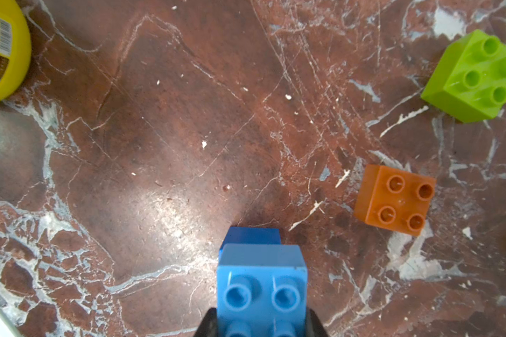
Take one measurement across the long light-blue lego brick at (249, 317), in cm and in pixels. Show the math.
Real size ≈ 3.1 cm
Edge pixels: (217, 317), (305, 317)
Apparent size = 305 − 217 = 88 px
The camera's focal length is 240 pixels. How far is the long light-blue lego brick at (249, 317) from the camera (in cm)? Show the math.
Distance = focal length × real size / apparent size = 240 × 3.1 / 88 = 8.5 cm
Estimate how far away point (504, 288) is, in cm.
15.4
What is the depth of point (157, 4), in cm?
14.0
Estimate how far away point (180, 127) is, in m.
0.15
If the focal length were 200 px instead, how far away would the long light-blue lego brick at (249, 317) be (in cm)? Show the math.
Distance = focal length × real size / apparent size = 200 × 3.1 / 88 = 7.0 cm
